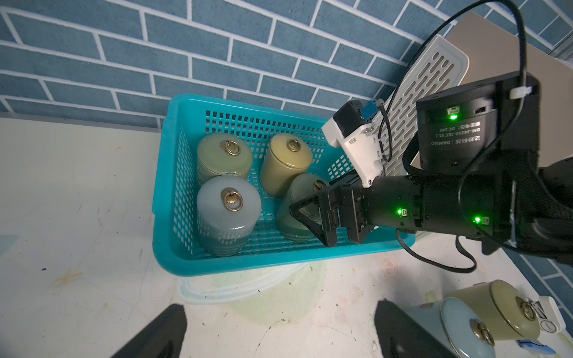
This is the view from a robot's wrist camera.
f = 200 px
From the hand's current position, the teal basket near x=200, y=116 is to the left.
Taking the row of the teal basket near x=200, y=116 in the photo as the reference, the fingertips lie below it.
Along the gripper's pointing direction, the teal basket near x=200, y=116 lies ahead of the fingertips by 0.284 meters.
